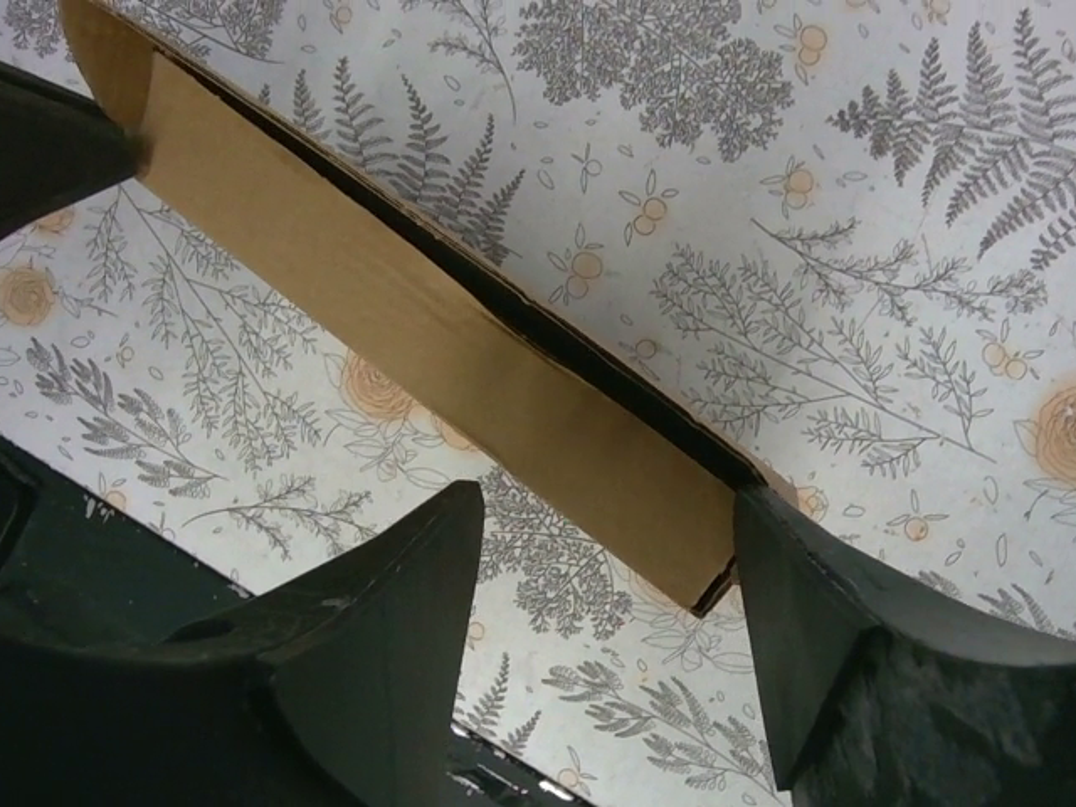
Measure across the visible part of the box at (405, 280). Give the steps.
Real size ≈ 3.7 cm
Endpoints: (353, 350), (443, 230)
Size in the image = √((443 − 353)² + (350 − 230)²) = 150 px
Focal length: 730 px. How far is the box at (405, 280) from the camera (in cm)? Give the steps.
Depth = focal length × real size ÷ size in the image = 730 × 3.7 ÷ 150 = 18.0 cm
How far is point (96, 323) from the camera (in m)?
0.33
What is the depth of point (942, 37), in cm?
29.5
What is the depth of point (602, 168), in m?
0.31
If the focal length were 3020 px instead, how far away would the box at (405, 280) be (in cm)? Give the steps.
Depth = focal length × real size ÷ size in the image = 3020 × 3.7 ÷ 150 = 74.5 cm
